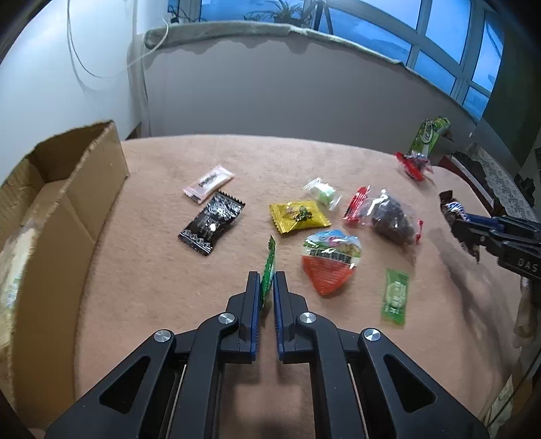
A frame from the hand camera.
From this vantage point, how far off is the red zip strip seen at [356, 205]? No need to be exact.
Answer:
18 centimeters.
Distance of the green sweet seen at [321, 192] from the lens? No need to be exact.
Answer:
18 centimeters.
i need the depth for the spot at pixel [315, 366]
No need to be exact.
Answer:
5 centimeters.
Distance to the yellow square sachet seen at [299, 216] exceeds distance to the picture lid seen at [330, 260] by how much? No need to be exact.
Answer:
3 centimeters.
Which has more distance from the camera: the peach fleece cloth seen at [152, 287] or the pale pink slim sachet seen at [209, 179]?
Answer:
The pale pink slim sachet.
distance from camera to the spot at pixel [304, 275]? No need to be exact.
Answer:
14 centimeters.
